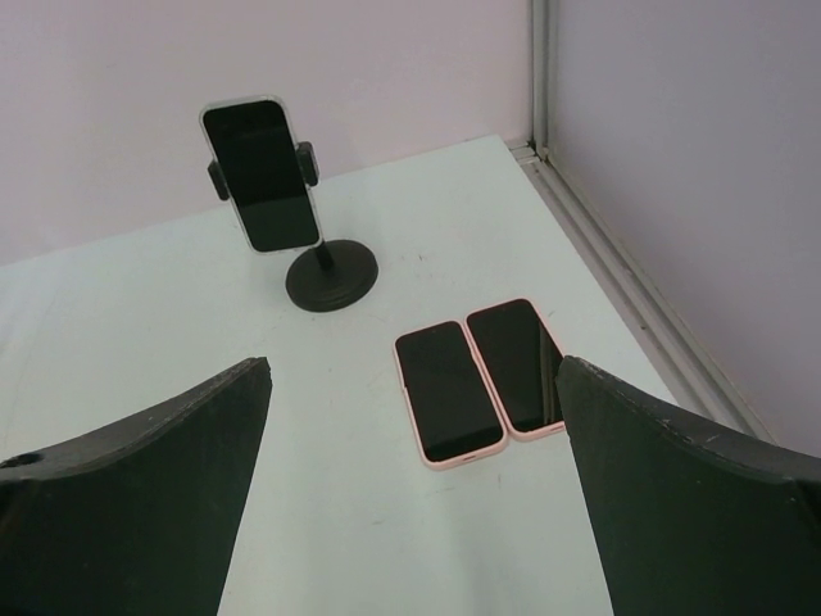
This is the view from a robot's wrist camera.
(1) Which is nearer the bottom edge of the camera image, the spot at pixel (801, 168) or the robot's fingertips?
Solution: The robot's fingertips
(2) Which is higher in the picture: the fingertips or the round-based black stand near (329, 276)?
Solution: The round-based black stand near (329, 276)
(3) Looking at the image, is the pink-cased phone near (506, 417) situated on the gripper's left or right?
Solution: right
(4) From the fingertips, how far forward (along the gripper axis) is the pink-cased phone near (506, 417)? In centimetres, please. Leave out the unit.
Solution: 12
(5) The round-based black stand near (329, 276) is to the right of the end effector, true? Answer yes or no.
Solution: No
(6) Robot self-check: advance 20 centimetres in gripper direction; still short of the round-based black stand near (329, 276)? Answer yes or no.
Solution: Yes
